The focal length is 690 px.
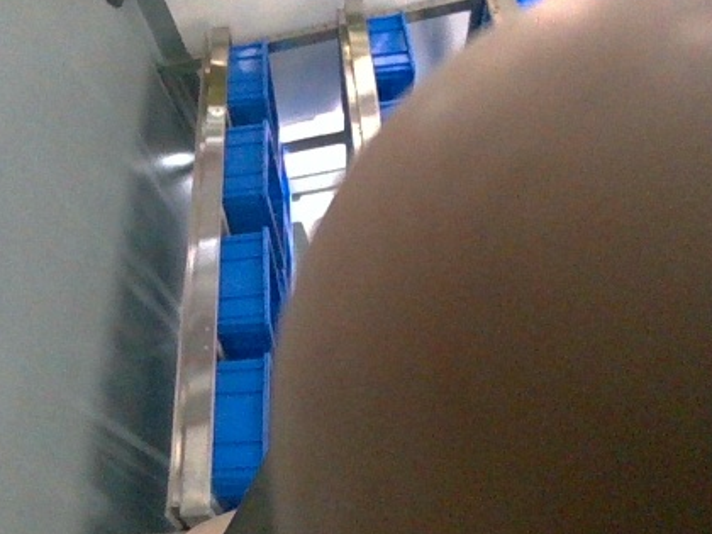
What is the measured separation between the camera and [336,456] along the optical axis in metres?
0.064

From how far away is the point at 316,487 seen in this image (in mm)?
66

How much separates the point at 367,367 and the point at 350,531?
0.015 m

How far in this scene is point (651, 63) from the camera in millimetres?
58

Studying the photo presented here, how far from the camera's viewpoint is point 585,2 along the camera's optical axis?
64 mm

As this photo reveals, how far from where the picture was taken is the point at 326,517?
65 millimetres

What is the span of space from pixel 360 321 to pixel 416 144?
0.018 metres

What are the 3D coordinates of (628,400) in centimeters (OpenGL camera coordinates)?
(2.0, -1.0, -5.3)

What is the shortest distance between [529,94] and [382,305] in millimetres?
23

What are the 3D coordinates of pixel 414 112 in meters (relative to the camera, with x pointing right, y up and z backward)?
(0.006, 0.016, -0.070)

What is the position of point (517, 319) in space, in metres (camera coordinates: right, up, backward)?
(0.013, -0.004, -0.056)

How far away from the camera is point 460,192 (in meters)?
0.061

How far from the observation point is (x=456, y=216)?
60mm

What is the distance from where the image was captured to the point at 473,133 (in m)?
0.063

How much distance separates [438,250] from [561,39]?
0.023 meters

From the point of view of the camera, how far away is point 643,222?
0.179 feet

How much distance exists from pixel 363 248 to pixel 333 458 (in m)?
0.020
